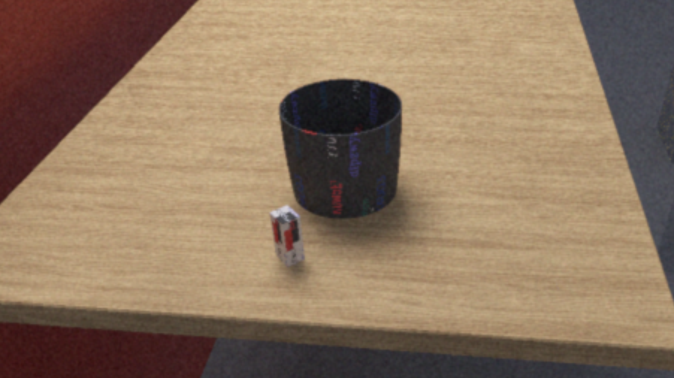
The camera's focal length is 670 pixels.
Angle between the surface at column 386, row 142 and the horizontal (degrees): 88°
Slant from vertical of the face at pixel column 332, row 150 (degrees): 1°
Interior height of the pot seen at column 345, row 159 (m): 0.104m
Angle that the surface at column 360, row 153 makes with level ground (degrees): 89°
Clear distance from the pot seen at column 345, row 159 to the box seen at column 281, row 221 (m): 0.058m
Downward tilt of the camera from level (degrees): 34°
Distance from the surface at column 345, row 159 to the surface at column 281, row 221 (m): 0.100m
